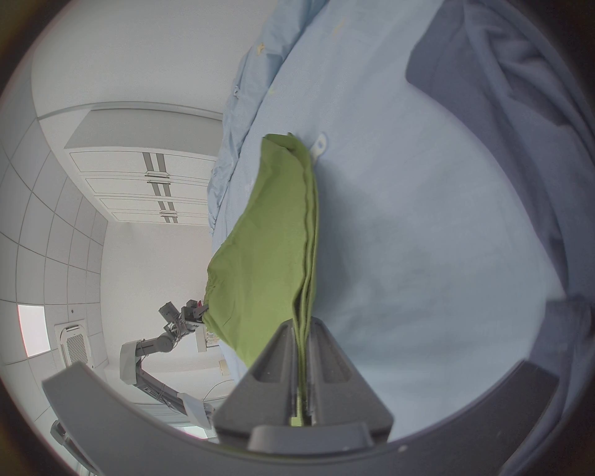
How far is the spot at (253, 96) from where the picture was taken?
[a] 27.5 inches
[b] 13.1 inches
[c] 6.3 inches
[b] 13.1 inches
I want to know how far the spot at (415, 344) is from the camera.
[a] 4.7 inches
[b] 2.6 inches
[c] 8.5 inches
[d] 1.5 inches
[b] 2.6 inches
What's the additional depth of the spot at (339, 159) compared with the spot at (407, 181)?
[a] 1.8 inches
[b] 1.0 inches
[a] 1.8 inches
